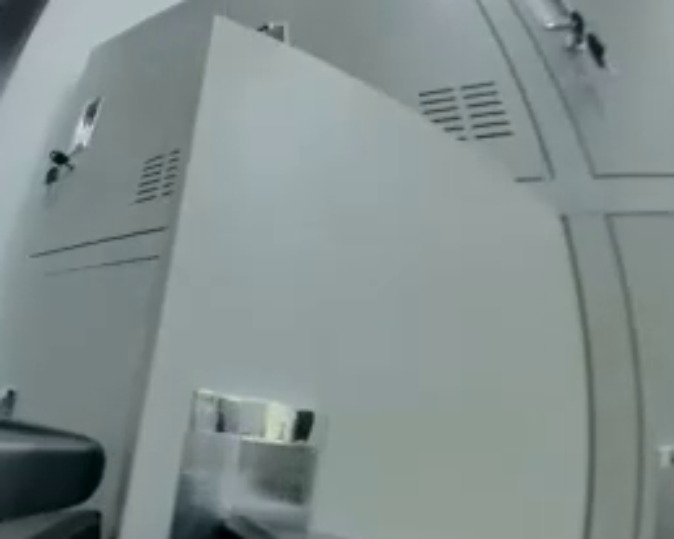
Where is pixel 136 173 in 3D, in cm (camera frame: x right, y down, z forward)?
(-21.6, -11.6, 40.2)

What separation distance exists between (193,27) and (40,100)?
274mm

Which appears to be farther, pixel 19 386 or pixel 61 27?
pixel 61 27

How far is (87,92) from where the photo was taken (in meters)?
0.521

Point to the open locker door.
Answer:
(378, 352)

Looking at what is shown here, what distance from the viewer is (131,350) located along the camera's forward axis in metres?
0.303

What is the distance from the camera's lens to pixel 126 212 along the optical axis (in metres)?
0.380

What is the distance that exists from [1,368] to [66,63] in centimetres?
55.6

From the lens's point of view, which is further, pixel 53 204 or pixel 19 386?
pixel 53 204

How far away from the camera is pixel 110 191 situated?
0.402 meters

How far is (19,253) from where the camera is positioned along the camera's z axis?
1.314 feet

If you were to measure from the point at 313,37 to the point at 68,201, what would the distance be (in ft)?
1.153

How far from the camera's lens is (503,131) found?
32.1 cm

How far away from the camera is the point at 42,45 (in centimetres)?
50.6

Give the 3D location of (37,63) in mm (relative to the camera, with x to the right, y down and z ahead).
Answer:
(-450, -367, 490)

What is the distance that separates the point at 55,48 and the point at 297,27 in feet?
1.483

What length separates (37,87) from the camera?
0.487 meters

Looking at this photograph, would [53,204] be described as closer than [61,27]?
Yes
